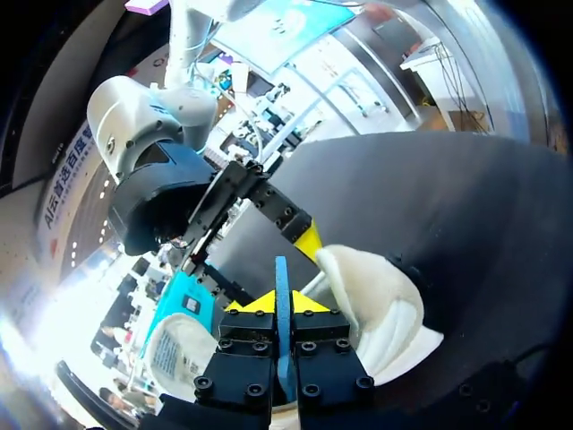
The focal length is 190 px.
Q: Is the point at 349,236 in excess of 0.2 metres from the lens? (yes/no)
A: Yes
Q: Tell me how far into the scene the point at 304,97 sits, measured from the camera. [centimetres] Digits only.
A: 322.5
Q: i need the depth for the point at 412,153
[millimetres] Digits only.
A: 245
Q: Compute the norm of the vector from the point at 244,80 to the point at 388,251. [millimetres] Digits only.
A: 5600
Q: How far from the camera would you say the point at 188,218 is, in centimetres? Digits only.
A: 14.6
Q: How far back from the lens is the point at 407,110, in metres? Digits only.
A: 1.394
